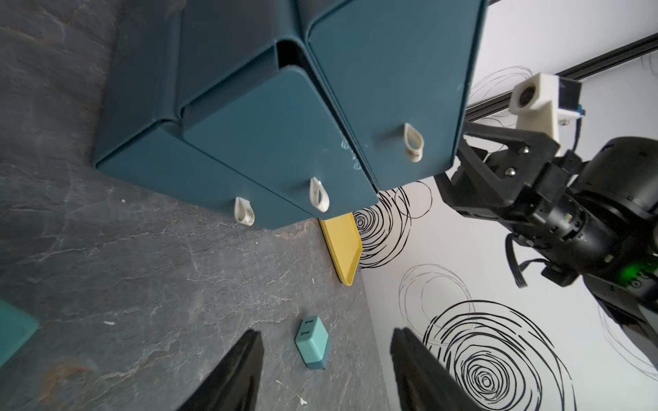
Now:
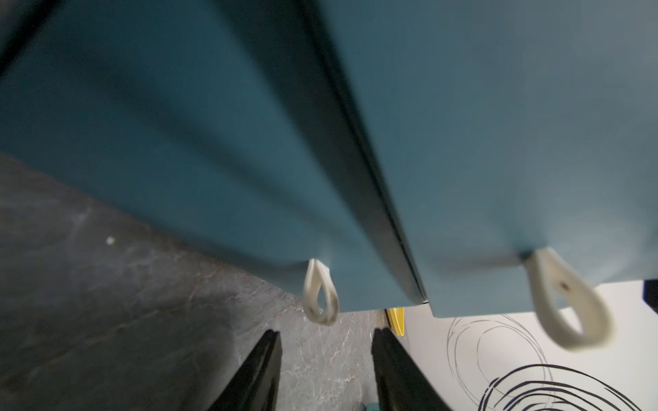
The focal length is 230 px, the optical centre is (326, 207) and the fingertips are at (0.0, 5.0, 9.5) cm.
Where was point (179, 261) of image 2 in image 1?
[156, 212]
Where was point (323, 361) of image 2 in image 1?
[260, 282]
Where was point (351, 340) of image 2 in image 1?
[289, 278]
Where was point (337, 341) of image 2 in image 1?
[274, 275]
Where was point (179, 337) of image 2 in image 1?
[160, 246]
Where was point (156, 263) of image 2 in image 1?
[145, 212]
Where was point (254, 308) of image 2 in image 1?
[204, 242]
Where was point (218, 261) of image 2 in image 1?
[179, 214]
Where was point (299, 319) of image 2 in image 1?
[239, 254]
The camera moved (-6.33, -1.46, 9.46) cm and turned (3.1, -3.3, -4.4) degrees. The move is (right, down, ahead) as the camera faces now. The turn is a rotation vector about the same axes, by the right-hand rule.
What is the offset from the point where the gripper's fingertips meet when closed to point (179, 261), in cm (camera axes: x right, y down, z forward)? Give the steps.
Same point in image 1: (156, 212)
Lens distortion: small
With the camera's turn undone = (156, 212) rotated by (-3.1, 3.3, 4.4) degrees = (175, 212)
Shift in y = 212 - 261 = -49 px
Pixels from centre = 212 - 207 = 5 px
Depth = (focal length * move down - pixels from centre * move ahead) / shift = (230 * (-1.46) - 5 * 9.46) / (-49) = (-335.8 - 47.3) / (-49) = -383.1 / (-49) = 7.8 cm
Right of the camera = (x - centre x) * depth / focal length = (179 - 326) * 7.8 / 230 = -5.0 cm
Down from the camera = (y - centre y) * depth / focal length = (261 - 207) * 7.8 / 230 = 1.8 cm
From the fingertips = (right, down, depth) - fingertips = (-5.0, 1.8, 7.8) - (0.0, 5.0, 9.5) = (-5.0, -3.2, -1.7) cm
Would the fingertips close on that exact spot? no
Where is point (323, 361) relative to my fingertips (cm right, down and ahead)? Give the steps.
Same point in image 1: (260, 282)
Lens distortion: small
With the camera's turn undone = (260, 282) rotated by (-3.1, 3.3, 4.4) degrees = (267, 290)
Shift in y = 290 - 361 = -71 px
Pixels from centre = 290 - 207 = 83 px
Depth = (focal length * move down - pixels from centre * move ahead) / shift = (230 * (-1.46) - 83 * 9.46) / (-71) = (-335.8 - 785.18) / (-71) = -1120.98 / (-71) = 15.8 cm
Right of the camera: about -0.2 cm
Down from the camera: about 9.9 cm
From the fingertips = (right, down, depth) - fingertips = (-0.2, 9.9, 15.8) - (0.0, 5.0, 9.5) = (-0.2, 4.9, 6.3) cm
Would the fingertips close on that exact spot? no
